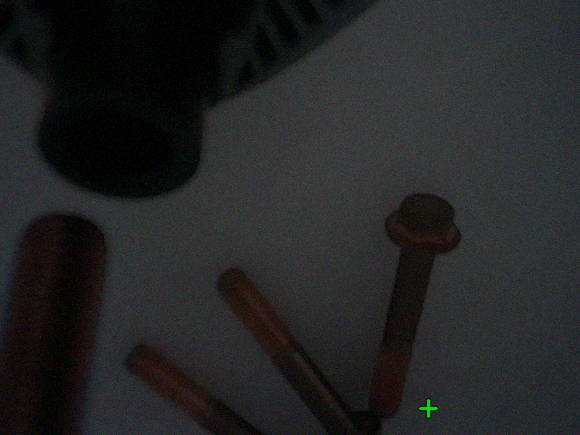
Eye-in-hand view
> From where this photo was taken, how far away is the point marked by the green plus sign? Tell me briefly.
Close to 20.0 cm.
